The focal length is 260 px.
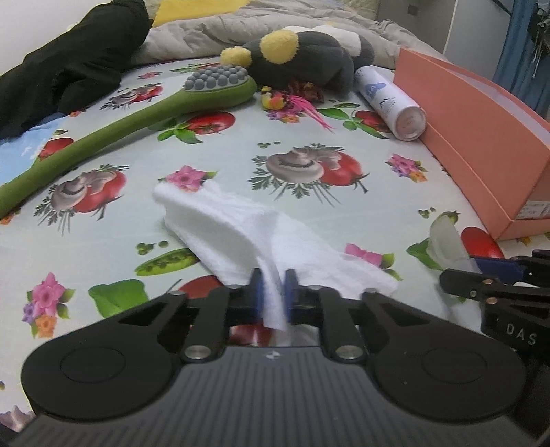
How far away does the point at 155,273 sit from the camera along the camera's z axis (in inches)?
6.55

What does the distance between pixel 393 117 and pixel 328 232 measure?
0.733 feet

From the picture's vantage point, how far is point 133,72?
0.499 metres

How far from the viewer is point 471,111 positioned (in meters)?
0.222

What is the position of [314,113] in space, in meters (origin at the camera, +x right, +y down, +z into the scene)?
(0.058, -0.150, 0.355)

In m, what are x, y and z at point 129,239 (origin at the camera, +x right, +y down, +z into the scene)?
(-0.118, 0.020, 0.184)

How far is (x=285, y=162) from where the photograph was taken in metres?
0.265

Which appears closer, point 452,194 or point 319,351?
point 319,351

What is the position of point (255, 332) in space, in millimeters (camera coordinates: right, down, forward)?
(-11, 68, 139)

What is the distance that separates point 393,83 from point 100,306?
0.531 m

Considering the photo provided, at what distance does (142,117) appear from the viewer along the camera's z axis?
0.286 metres

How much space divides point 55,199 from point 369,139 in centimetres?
39.7

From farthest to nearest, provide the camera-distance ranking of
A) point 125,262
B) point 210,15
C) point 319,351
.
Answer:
1. point 210,15
2. point 125,262
3. point 319,351

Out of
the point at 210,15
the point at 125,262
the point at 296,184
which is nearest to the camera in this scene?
the point at 125,262

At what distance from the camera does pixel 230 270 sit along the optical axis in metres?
0.162

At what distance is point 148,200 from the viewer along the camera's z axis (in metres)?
0.216

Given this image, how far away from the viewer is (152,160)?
0.259 metres

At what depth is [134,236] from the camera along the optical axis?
18.7 centimetres

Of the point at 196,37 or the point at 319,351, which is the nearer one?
the point at 319,351

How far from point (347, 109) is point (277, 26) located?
1.210 ft

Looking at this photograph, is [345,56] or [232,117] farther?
[345,56]

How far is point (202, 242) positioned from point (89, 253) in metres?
0.103

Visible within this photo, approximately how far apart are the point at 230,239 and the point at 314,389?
0.125 metres
